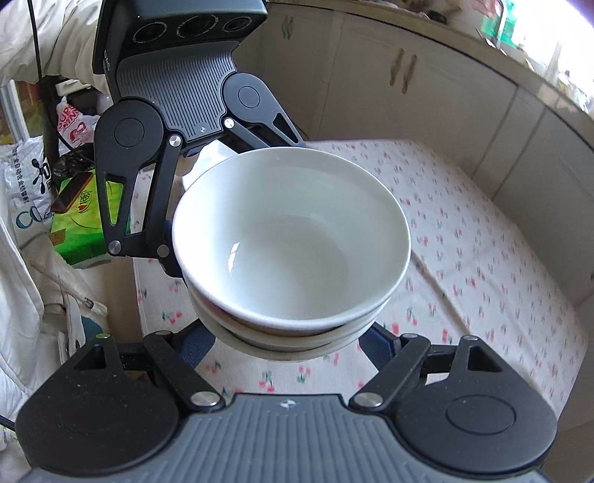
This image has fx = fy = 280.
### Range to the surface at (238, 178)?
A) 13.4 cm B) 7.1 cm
A)

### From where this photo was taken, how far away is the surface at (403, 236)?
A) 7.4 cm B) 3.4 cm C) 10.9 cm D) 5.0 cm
C)

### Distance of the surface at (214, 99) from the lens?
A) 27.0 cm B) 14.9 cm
B)

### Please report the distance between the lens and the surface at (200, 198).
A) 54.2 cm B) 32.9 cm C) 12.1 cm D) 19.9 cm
C)

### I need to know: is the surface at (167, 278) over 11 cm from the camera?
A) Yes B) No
A)

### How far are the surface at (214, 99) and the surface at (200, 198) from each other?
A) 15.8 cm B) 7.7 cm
B)

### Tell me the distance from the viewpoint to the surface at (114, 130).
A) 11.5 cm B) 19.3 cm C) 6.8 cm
A)

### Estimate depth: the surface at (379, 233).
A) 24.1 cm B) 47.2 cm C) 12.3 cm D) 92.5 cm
C)

